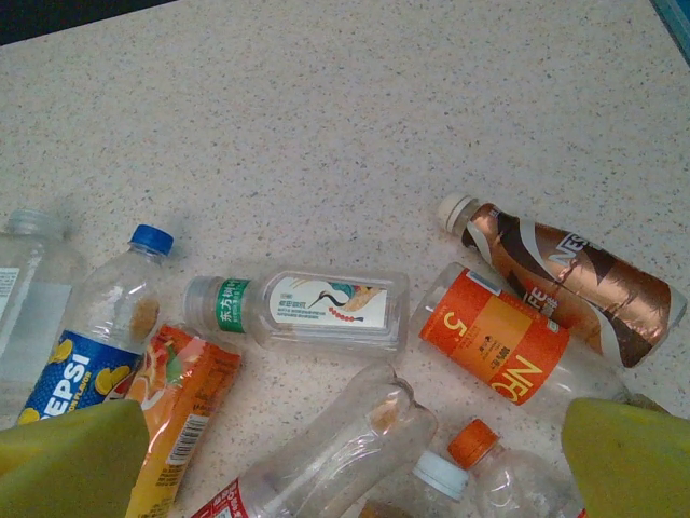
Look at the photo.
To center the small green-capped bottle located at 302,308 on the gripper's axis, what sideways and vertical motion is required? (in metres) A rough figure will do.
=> left: 0.03 metres and down: 0.08 metres
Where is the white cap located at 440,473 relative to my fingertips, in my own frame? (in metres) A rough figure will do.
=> right: 0.05 metres, down: 0.14 metres and forward: 0.10 metres
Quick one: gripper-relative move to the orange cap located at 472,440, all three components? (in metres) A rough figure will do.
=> right: 0.08 metres, down: 0.14 metres and forward: 0.12 metres
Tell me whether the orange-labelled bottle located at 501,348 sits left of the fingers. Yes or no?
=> no
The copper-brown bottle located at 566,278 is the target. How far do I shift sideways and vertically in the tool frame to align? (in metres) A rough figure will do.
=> right: 0.13 metres and down: 0.05 metres
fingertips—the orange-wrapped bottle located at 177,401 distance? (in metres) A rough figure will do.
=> approx. 0.21 metres
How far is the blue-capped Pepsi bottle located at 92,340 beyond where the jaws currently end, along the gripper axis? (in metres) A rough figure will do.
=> approx. 0.17 metres
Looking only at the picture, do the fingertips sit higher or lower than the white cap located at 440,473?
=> higher
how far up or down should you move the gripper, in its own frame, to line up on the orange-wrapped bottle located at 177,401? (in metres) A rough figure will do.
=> down: 0.13 metres
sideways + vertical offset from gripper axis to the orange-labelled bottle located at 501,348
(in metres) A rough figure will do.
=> right: 0.09 metres and down: 0.08 metres
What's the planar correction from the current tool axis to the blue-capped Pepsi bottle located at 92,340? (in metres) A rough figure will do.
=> left: 0.18 metres and down: 0.11 metres
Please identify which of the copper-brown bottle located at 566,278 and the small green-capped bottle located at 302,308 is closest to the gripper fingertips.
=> the small green-capped bottle
